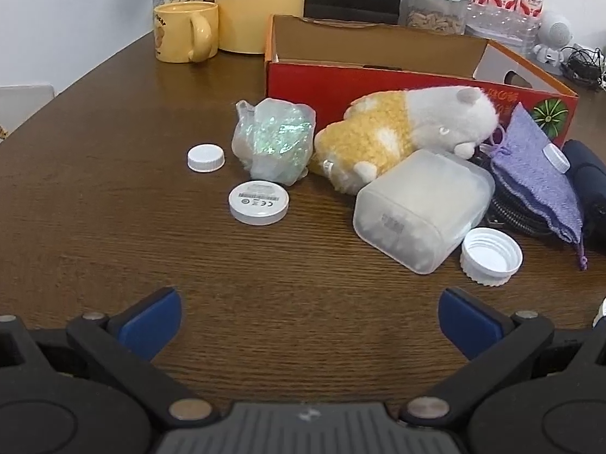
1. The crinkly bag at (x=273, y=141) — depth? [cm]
27.0 cm from the camera.
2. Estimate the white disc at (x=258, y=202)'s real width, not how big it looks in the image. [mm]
Maybe 40 mm.
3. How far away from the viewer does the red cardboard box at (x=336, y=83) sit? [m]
Estimated at 0.330 m.
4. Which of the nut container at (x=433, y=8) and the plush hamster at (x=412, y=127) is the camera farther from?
The more distant is the nut container.
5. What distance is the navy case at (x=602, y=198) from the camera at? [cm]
It's roughly 24.4 cm from the lens.
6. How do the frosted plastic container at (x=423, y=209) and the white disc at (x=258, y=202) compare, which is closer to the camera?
Pretty sure it's the frosted plastic container.
